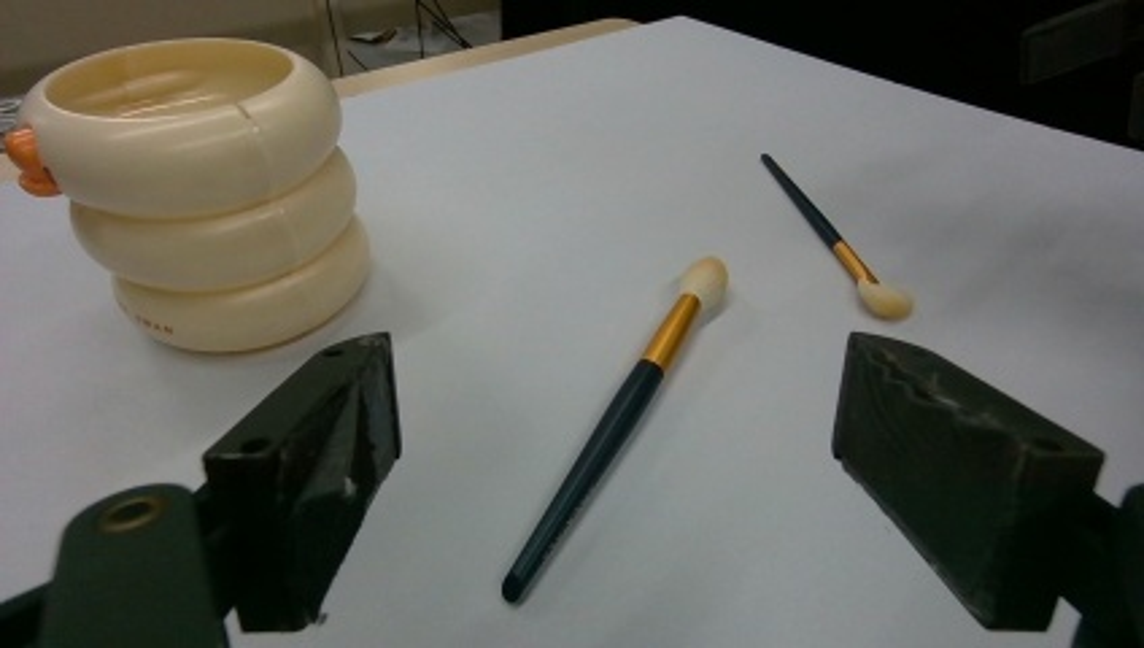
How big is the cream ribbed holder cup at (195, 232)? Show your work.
Physical size ≈ 12.8 cm
Edge pixels: (155, 43), (220, 349)
Size in the image = sqrt((220 - 155)^2 + (349 - 43)^2) = 313 px
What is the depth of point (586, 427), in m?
0.224
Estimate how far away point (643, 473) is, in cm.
21.1
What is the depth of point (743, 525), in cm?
19.8
